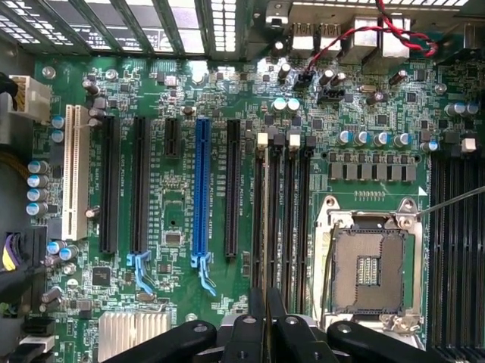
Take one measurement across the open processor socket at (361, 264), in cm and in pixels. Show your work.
Physical size ≈ 7.7 cm
Opposite edges: (313, 263), (421, 266)
Apparent size = sqrt((421 - 313)^2 + (266 - 263)^2) = 108 px
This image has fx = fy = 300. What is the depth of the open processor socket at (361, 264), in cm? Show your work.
Depth = focal length * physical size / apparent size = 300 * 7.7 / 108 = 21.4 cm
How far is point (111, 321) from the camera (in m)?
0.20
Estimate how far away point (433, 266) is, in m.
0.21
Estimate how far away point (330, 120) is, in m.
0.21
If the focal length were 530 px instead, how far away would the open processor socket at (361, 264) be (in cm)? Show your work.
Depth = focal length * physical size / apparent size = 530 * 7.7 / 108 = 37.8 cm
